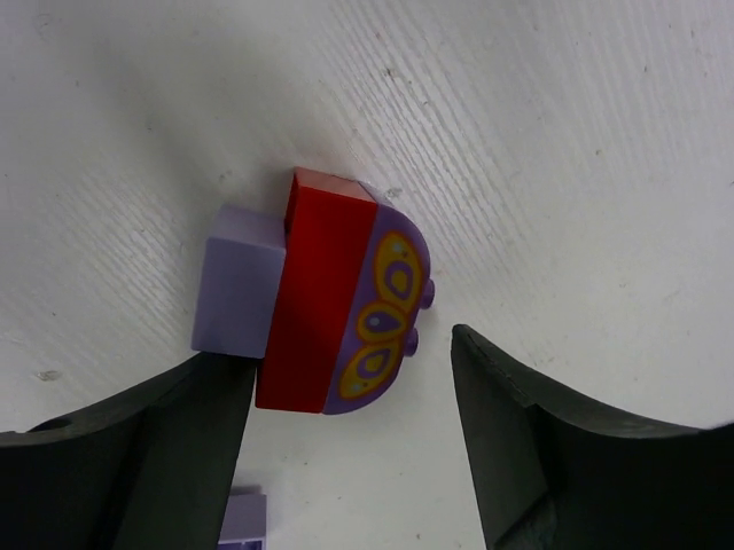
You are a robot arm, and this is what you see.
the purple brick near 246,243 how wide
I need it in cm.
=> 1.7 cm.
What's the z-distance of the purple brick near 246,243 from the camera (cm)?
=> 10.3 cm.
